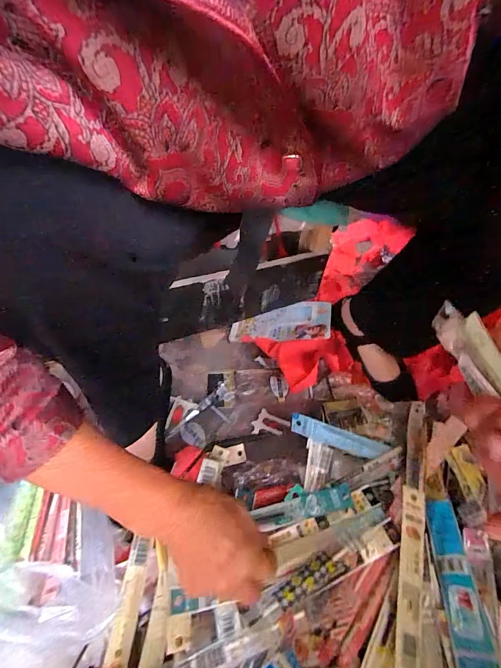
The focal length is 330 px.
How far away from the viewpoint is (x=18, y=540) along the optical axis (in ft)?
1.245

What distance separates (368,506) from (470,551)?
111 mm

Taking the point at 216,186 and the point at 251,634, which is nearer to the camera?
the point at 216,186

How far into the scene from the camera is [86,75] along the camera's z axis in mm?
104

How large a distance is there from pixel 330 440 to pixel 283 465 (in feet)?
0.245

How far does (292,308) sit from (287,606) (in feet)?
1.416

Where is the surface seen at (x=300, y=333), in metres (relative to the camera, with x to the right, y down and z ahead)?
(0.086, 0.000, 0.564)

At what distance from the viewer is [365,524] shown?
37.7cm

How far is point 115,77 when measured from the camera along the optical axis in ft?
0.351

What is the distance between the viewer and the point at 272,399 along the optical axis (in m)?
0.533

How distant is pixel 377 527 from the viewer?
37.3 cm

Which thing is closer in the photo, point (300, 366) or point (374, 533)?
point (374, 533)

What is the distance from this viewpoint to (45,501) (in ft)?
1.309

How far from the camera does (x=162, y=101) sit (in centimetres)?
12.1

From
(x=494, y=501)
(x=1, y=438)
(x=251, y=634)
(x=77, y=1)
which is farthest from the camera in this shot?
(x=494, y=501)

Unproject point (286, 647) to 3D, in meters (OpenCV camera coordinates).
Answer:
(0.034, 0.293, 0.305)

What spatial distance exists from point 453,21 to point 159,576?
512 millimetres

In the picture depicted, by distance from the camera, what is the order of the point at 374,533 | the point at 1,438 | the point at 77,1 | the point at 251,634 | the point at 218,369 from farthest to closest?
the point at 218,369 → the point at 374,533 → the point at 251,634 → the point at 1,438 → the point at 77,1

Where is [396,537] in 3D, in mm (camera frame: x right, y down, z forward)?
(163, 228, 366)

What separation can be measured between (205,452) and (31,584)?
0.752 ft

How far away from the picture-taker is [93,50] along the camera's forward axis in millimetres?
100

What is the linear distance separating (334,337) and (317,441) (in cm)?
19.5

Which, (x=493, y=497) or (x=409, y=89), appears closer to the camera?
(x=409, y=89)
